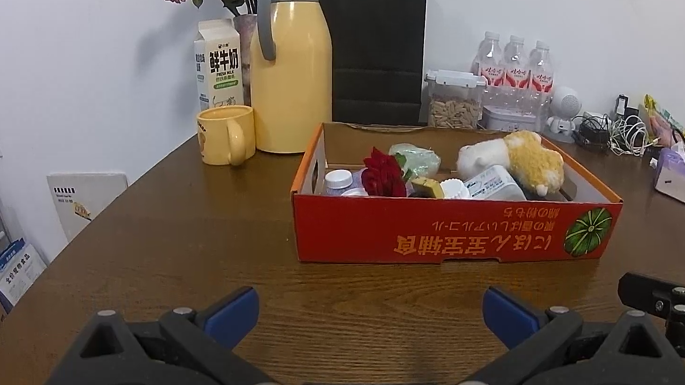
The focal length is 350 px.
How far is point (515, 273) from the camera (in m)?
0.307
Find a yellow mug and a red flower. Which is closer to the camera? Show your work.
Yellow mug: pixel (226, 129), depth ≈ 47.9 cm
Red flower: pixel (383, 173), depth ≈ 31.3 cm
Compare the depths: 31.3 < 47.9
Closer to the camera: red flower
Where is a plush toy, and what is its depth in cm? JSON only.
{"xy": [532, 165], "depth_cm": 37.4}
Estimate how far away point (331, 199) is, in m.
0.277
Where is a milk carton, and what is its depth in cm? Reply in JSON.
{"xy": [218, 44], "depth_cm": 54.2}
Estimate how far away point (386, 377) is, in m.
0.209
